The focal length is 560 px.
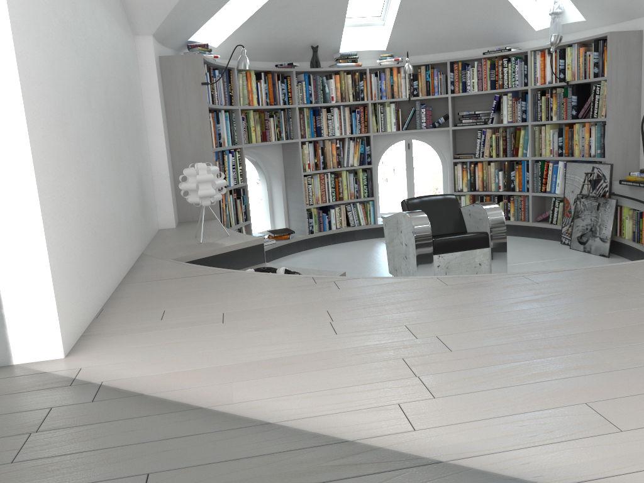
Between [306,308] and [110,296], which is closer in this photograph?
[306,308]

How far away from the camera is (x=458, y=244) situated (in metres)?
4.54

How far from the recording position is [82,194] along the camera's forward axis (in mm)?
2305

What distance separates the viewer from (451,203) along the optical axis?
5.04 m

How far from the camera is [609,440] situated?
1191 mm

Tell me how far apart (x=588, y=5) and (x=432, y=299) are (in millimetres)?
4478

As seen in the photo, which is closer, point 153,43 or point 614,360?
point 614,360

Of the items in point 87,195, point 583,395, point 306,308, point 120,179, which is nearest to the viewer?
point 583,395

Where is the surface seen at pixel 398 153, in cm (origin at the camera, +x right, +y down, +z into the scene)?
(440, -412, 3209)

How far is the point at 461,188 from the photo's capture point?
21.8 feet

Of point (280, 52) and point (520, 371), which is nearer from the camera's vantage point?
point (520, 371)

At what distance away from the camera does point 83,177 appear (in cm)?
235

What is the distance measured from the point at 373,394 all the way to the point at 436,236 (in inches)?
133

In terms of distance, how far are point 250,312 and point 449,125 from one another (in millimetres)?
4927

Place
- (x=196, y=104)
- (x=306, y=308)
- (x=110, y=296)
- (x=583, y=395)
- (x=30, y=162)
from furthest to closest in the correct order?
1. (x=196, y=104)
2. (x=110, y=296)
3. (x=306, y=308)
4. (x=30, y=162)
5. (x=583, y=395)

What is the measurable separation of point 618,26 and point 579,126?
991mm

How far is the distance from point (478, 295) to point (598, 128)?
398cm

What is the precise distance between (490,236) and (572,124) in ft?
6.71

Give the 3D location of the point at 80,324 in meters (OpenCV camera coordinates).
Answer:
(-0.91, 0.37, 2.10)

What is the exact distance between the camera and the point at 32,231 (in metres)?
1.80

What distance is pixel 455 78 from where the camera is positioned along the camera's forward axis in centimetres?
644

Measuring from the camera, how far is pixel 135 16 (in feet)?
13.0

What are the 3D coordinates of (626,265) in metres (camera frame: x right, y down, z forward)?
(1.35, 0.18, 2.48)
